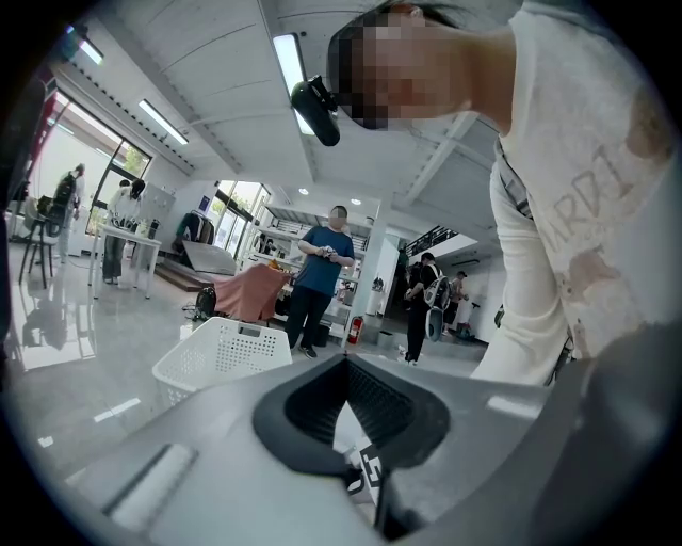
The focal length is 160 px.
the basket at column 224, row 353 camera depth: 0.43m
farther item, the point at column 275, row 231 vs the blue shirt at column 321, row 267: The point at column 275, row 231
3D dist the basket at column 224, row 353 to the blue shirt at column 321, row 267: 1.39m
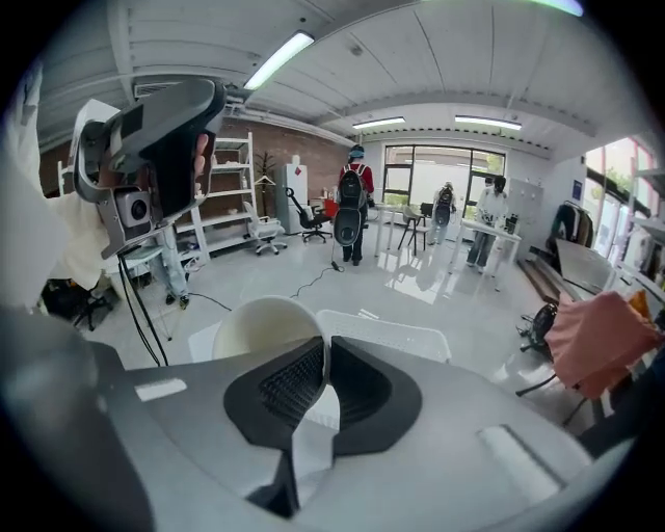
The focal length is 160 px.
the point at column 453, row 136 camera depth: 2.75m
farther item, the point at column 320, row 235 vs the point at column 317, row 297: The point at column 320, row 235
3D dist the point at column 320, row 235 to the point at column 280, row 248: 0.90m
